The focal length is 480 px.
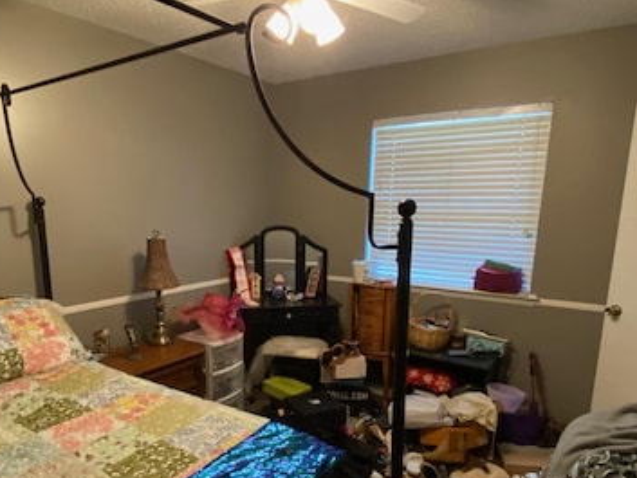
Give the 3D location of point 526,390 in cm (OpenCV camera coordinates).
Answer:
(132, 99, 304)

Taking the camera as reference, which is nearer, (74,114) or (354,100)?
(74,114)

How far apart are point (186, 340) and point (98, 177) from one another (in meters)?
1.06

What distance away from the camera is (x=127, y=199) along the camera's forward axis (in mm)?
2864

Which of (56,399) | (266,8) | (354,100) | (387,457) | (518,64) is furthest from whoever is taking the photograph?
(354,100)

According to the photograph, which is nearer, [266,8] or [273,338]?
[266,8]

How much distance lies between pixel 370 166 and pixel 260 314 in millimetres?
1335

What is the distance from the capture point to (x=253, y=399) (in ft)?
10.3

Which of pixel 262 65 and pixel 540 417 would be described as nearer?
pixel 540 417

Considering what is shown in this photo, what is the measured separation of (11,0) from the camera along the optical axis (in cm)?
235

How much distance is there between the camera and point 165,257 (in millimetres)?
2823

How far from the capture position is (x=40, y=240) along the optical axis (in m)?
2.41

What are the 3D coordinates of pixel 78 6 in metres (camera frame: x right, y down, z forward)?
(-1.20, -1.13, 2.47)

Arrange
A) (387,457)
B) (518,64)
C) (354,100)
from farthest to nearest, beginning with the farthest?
(354,100), (518,64), (387,457)

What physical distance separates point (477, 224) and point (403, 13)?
161cm

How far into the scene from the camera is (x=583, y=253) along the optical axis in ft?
9.54

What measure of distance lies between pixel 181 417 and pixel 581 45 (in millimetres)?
2869

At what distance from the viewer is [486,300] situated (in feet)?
10.4

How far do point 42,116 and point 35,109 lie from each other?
4 centimetres

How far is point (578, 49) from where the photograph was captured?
2.91 m

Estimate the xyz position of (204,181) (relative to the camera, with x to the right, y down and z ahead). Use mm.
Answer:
(-811, -382, 3396)

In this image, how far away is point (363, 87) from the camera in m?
3.57

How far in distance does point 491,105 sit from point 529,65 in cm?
28
